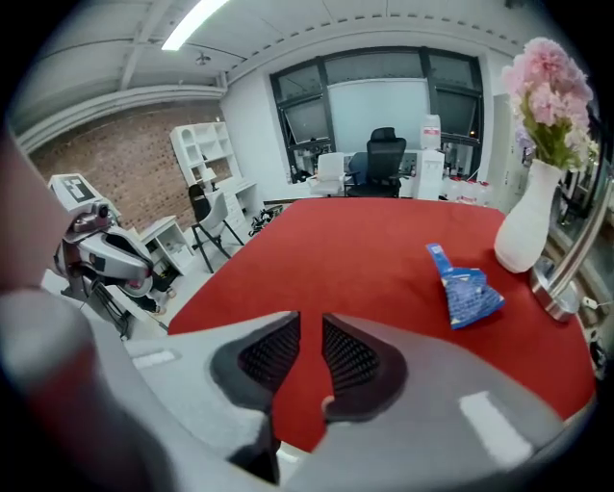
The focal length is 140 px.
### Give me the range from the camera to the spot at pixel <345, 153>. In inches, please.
Roughly 88.8 in from the viewpoint.

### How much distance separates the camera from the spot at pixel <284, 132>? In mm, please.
Roughly 2322 mm from the viewpoint.

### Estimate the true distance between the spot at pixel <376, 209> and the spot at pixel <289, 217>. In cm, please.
Around 27.3 cm, point to point.

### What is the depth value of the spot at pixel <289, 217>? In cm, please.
Close to 46.5 cm.

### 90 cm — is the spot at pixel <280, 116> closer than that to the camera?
No

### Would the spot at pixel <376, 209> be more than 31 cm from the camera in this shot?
Yes

